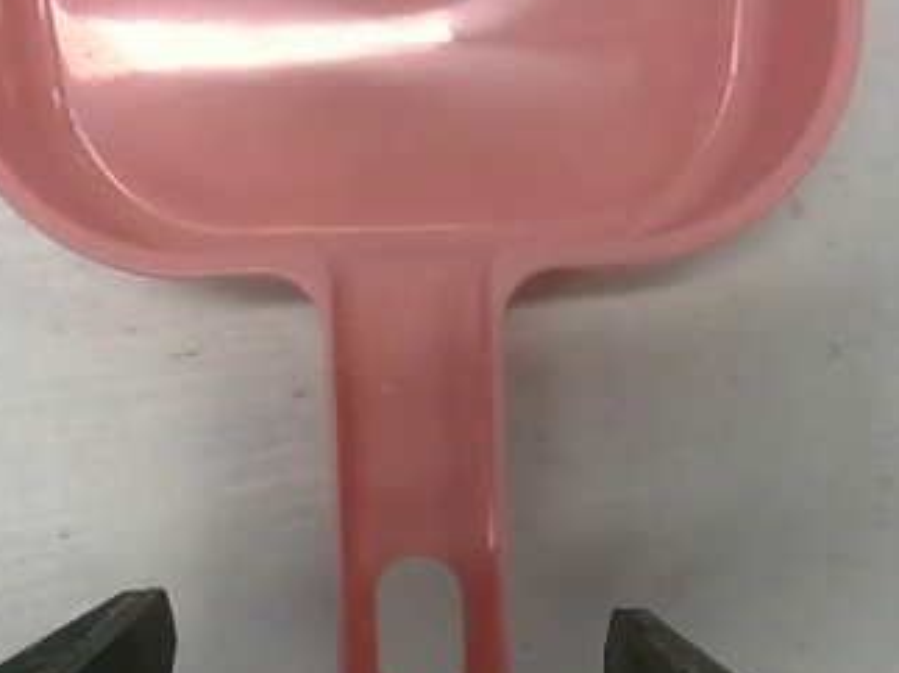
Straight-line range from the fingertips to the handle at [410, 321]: 1.9 in.
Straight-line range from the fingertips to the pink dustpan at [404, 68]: 3.9 in.
